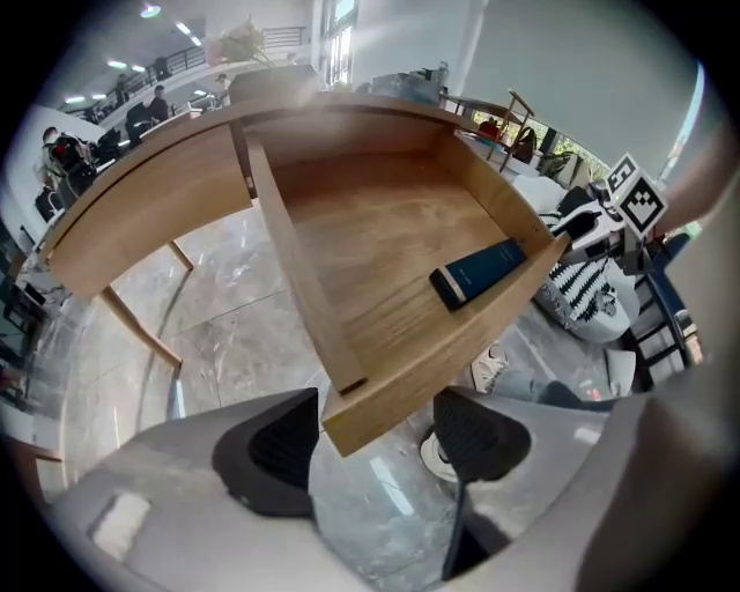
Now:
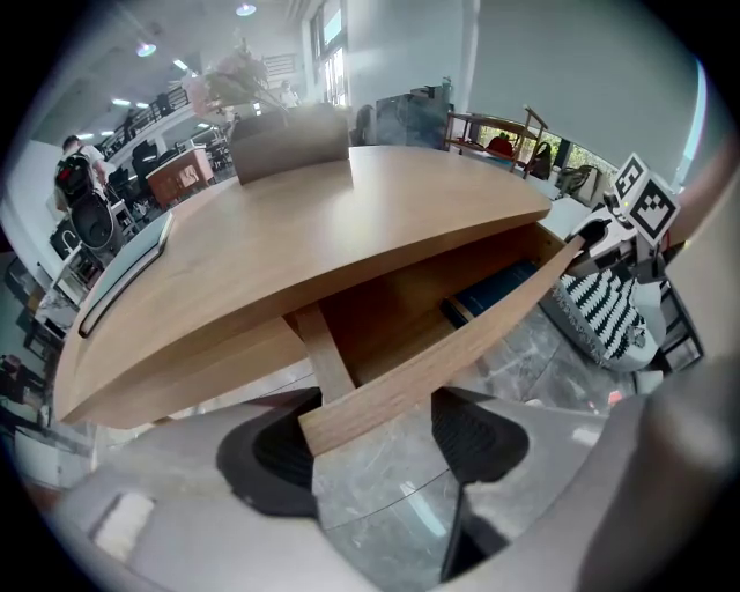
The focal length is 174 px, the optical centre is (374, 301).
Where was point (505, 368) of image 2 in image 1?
hidden
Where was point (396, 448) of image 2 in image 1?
hidden
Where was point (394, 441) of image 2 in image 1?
hidden
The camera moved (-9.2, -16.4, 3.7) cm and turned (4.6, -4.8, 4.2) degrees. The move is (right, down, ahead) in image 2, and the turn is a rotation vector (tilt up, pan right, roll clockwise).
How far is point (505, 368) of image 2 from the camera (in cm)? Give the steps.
Match in image 1: hidden, so can't triangulate
Depth by eye ≈ 45.0 cm
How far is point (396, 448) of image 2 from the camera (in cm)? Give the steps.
Match in image 1: hidden, so can't triangulate
Depth by eye ≈ 34.6 cm
